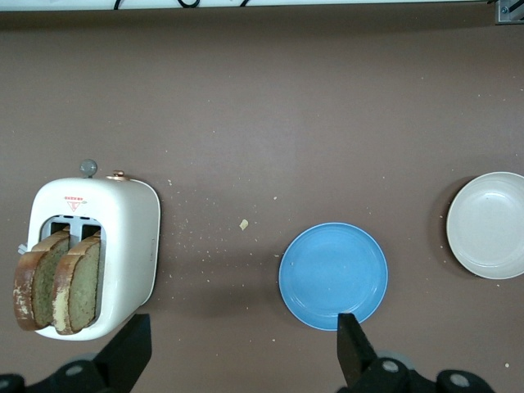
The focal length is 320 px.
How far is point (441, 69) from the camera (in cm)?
58.7
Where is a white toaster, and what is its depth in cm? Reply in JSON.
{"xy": [128, 237], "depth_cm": 44.1}
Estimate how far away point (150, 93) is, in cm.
57.5
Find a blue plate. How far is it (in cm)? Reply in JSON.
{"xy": [332, 275], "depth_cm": 58.9}
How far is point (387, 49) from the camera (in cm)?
58.3
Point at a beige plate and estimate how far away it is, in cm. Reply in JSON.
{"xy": [490, 225], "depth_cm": 59.0}
